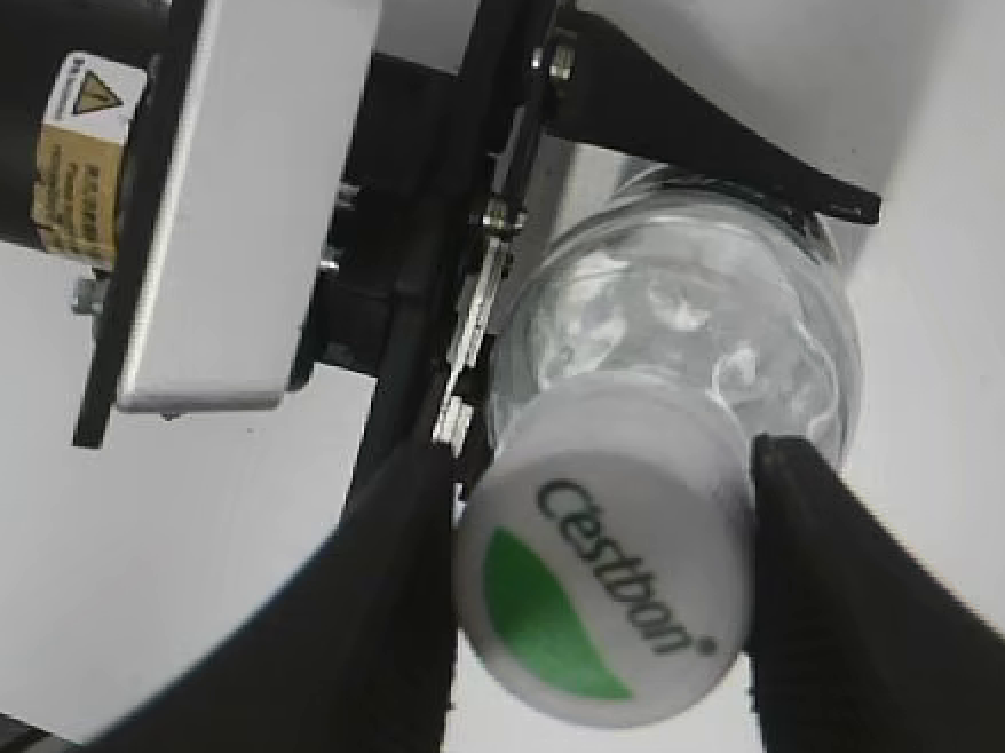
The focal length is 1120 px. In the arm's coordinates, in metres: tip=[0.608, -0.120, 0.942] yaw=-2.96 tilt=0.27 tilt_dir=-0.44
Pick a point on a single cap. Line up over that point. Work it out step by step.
Single cap: at (603, 575)
Where the gripper would land: (608, 531)
Gap right in the image ~ 0.001 m
Gap up in the image ~ -0.001 m
Image right, in the arm's axes = (cos(yaw), sin(yaw)) = (cos(-2.96), sin(-2.96)) = (-0.984, -0.181)
Image up, in the arm's axes = (-sin(yaw), cos(yaw)) = (0.181, -0.984)
Move = gap right * image right + gap up * image up = 0.001 * (-0.984, -0.181) + (-0.001) * (0.181, -0.984) = (-0.001, 0.001) m
New position = tip + move = (0.608, -0.120) + (-0.001, 0.001) = (0.607, -0.119) m
Distance to move = sqrt((-0.001)**2 + 0.001**2) = 0.001 m
Lined up already (within 0.02 m)? 0.001 < 0.02, so yes
